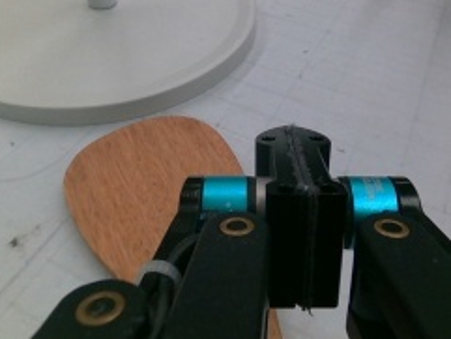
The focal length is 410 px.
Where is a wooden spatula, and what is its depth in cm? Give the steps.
Position in the image: (128, 173)
Opposite edges: (84, 238), (201, 122)
Size in pixels = √((201 − 84)² + (238 − 122)²) = 165 px
True size ≈ 7.7 cm
Depth = focal length × true size ÷ size in pixels = 410 × 7.7 ÷ 165 = 19.1 cm
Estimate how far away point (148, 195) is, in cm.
17.5
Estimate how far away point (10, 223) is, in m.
0.172
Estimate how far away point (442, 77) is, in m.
0.257
